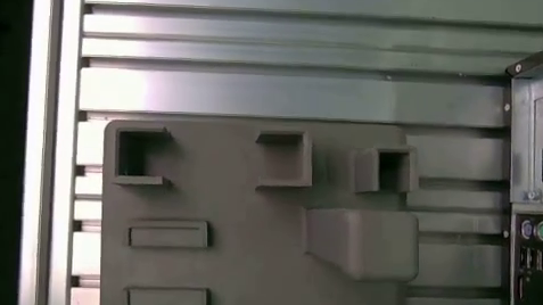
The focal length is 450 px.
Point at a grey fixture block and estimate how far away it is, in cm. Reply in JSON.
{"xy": [370, 246], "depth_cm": 18.4}
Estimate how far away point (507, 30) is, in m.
0.337
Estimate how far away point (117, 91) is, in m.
0.330
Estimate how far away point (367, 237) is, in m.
0.184
